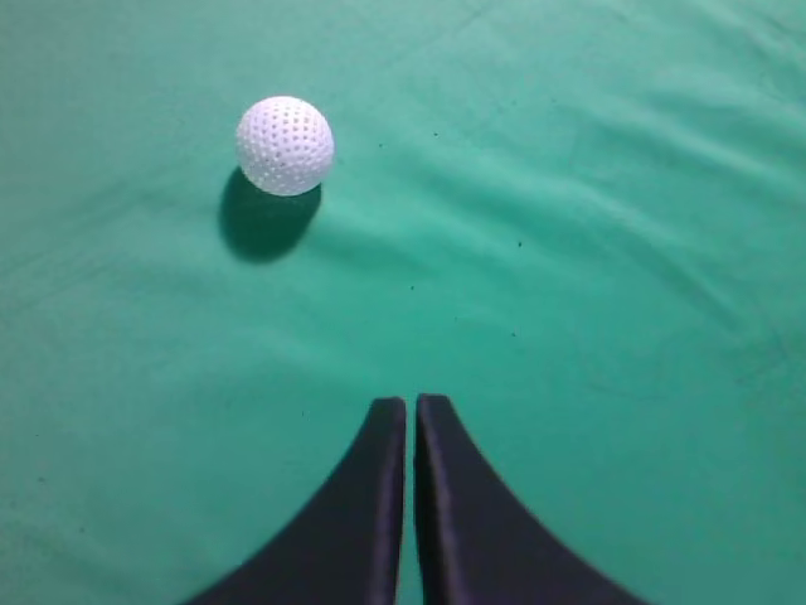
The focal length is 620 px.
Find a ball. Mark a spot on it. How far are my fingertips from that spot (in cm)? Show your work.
Where the fingertips would meet: at (414, 445), depth ≈ 12.0 cm
Ball: at (283, 138), depth ≈ 24.4 cm
Ahead = object depth − fingertip depth = 24.4 − 12.0 = 12.4 cm
Right of the fingertips ≈ -4.9 cm
Down from the fingertips ≈ -8.8 cm
Total distance = √(ahead² + right² + down²) = √(12.4² + (-4.9)² + (-8.8)²) = 16.0 cm
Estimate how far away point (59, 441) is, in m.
0.246
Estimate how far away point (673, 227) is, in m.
0.292
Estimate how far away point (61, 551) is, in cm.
23.7
